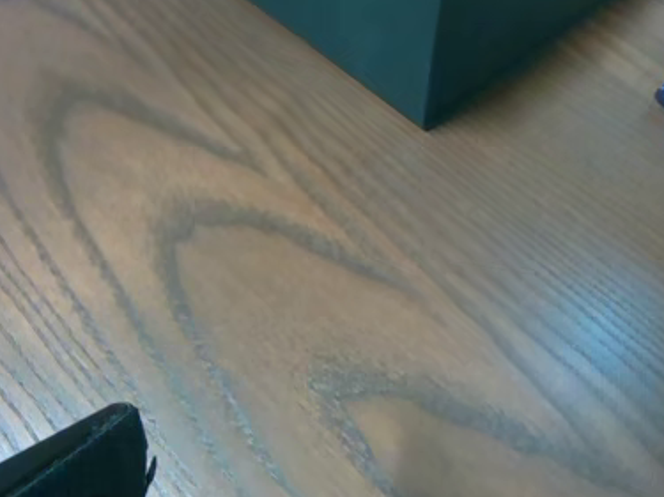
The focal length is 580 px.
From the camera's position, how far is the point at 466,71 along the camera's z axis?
265 mm

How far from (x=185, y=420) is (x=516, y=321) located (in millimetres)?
125

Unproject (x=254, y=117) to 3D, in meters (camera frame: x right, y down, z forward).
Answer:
(-0.036, -0.063, 0.281)

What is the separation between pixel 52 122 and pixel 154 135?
0.047 meters

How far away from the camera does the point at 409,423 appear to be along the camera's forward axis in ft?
0.654

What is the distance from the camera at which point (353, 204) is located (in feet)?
0.825

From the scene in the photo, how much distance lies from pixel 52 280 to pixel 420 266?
0.465 feet

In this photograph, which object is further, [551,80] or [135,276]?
[551,80]

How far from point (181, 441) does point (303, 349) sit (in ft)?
0.164

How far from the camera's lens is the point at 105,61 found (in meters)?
0.303

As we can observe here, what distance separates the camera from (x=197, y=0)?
1.087 feet

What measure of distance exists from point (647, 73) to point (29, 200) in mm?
313

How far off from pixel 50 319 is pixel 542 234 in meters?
0.196

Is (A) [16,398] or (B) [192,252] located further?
(B) [192,252]

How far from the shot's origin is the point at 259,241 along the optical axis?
0.242m

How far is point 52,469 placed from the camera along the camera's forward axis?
80 millimetres

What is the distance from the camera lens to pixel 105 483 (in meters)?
0.092

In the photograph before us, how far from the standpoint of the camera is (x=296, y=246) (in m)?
0.240

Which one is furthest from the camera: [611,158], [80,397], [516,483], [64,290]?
[611,158]

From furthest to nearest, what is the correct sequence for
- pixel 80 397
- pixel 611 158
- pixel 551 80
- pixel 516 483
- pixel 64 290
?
pixel 551 80, pixel 611 158, pixel 64 290, pixel 80 397, pixel 516 483

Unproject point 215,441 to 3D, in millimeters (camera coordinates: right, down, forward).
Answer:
(-38, 64, 200)

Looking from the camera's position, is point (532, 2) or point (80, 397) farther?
point (532, 2)

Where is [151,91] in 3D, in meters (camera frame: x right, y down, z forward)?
(-0.086, -0.077, 0.292)
